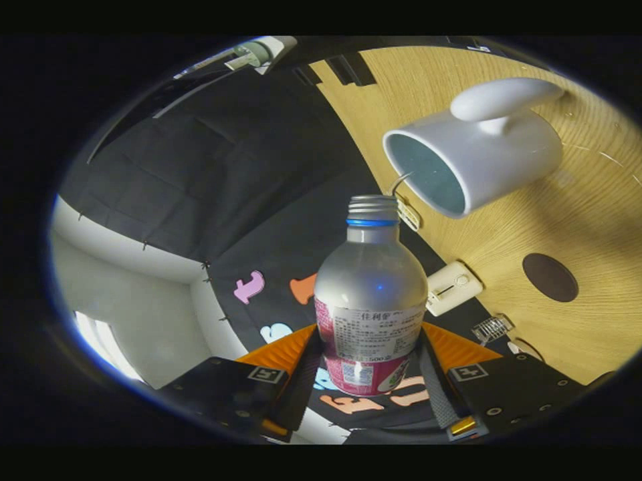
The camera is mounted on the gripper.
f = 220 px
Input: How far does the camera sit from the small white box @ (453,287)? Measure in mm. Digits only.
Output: 465
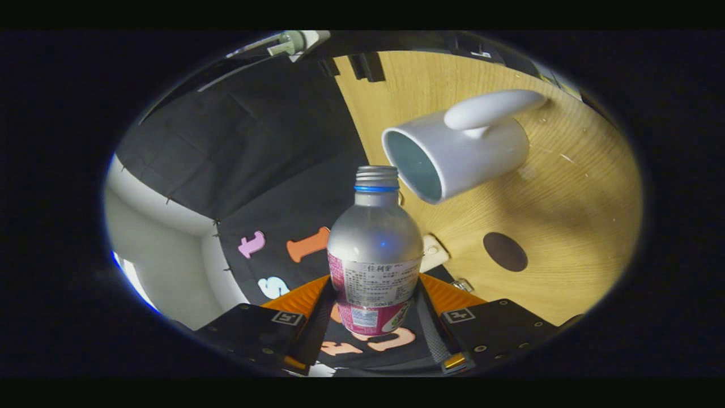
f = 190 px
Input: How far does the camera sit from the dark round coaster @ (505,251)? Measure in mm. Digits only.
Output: 209
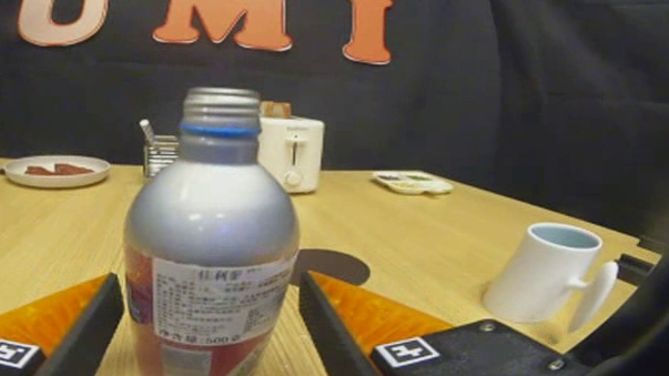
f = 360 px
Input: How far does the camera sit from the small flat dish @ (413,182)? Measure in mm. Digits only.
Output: 842
